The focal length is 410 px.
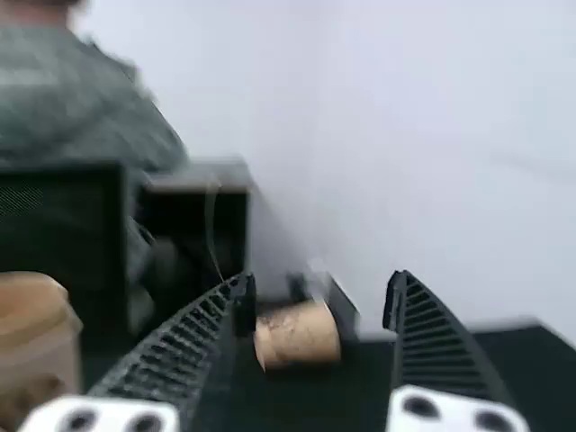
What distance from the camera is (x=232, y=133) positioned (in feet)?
5.321

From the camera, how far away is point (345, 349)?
1.590 feet

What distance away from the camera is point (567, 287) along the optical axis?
23.18 inches

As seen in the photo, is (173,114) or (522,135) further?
(173,114)

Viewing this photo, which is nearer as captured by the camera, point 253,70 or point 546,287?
point 546,287

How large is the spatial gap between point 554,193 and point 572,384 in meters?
0.285

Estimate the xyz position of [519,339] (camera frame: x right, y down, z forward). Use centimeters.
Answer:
(30.3, 16.4, 52.4)

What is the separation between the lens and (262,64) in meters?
1.541

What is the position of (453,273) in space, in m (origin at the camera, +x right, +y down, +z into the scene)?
(0.339, 0.123, 0.816)

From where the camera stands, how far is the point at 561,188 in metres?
0.596

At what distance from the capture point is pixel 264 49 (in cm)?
152.7

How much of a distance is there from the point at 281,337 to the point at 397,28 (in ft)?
2.648

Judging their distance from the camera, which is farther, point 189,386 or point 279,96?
point 279,96

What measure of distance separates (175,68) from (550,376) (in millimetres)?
1508

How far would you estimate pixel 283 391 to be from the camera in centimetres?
42.0

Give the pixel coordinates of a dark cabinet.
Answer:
[189,217]

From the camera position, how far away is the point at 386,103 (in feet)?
3.329

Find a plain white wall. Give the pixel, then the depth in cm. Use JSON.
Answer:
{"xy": [433, 117], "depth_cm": 85.2}

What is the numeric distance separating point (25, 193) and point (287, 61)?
111.6 centimetres
